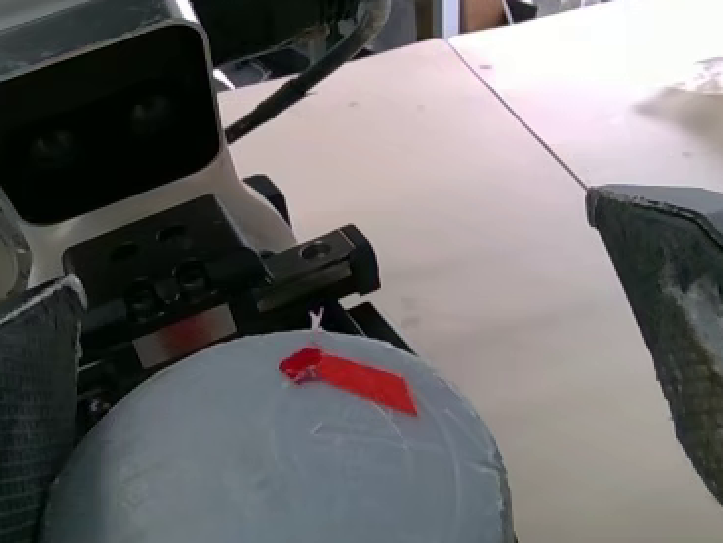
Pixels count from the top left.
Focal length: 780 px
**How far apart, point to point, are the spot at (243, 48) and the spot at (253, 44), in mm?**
2 millimetres

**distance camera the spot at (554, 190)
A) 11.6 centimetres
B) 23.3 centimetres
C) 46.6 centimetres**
C

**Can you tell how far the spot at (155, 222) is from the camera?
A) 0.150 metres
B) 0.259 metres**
A

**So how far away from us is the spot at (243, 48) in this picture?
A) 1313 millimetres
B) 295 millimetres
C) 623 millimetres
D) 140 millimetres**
D

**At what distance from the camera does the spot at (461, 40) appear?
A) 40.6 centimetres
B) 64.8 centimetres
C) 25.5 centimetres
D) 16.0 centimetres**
B

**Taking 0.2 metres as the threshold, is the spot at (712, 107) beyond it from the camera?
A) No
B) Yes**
B

